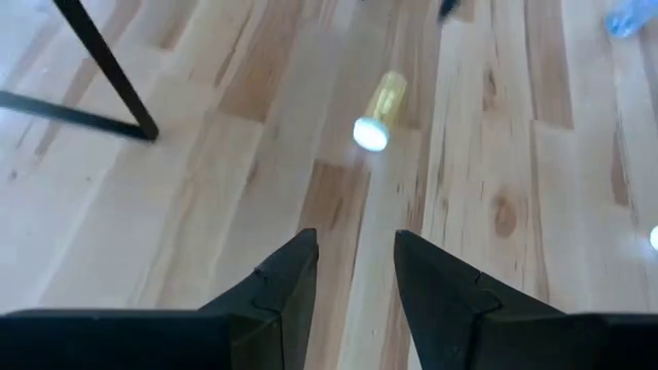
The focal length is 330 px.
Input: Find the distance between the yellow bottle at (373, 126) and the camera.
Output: 24.9 cm
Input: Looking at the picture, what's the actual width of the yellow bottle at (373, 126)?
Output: 2.5 cm
